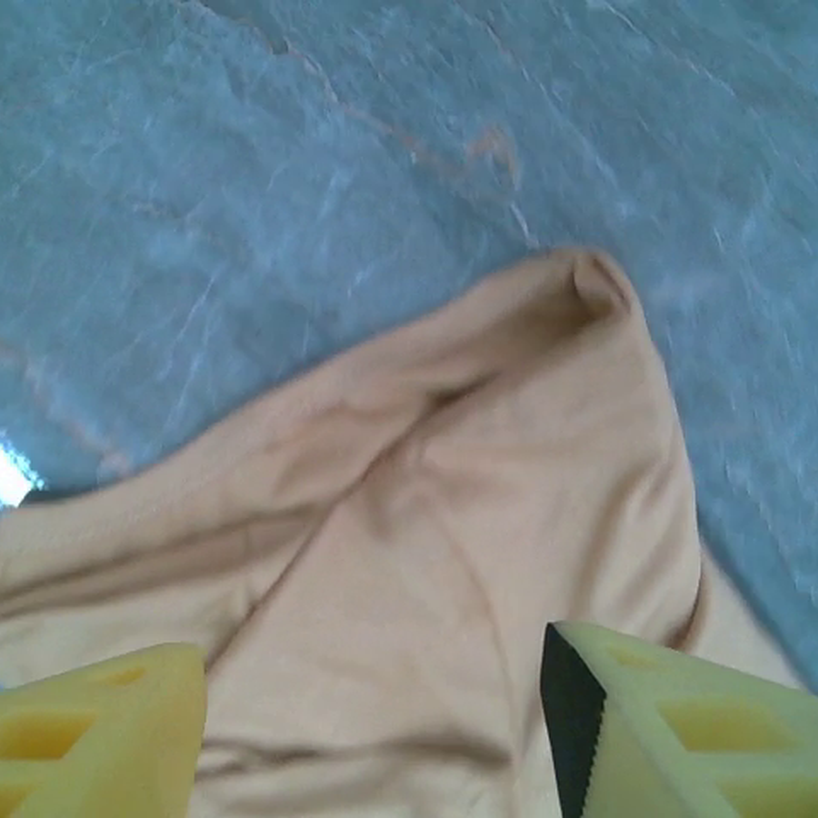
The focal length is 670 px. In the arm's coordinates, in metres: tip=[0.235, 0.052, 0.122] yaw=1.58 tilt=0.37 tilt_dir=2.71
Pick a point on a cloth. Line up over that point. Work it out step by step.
Cloth: pixel (474, 564)
Where the gripper would land: (314, 481)
Gap right in the image ~ 0.048 m
Gap up in the image ~ -0.025 m
Image right, in the arm's axes = (cos(yaw), sin(yaw)) = (cos(1.58), sin(1.58)) = (-0.009, 1.000)
Image up, in the arm's axes = (-sin(yaw), cos(yaw)) = (-1.000, -0.009)
Move = gap right * image right + gap up * image up = 0.048 * (-0.009, 1.000) + (-0.025) * (-1.000, -0.009) = (0.025, 0.048) m
Goal = tip + move = (0.235, 0.052) + (0.025, 0.048) = (0.260, 0.100) m
Length of the move = sqrt(0.025**2 + 0.048**2) = 0.054 m
Lined up already (within 0.02 m)? 0.054 >= 0.02, so no
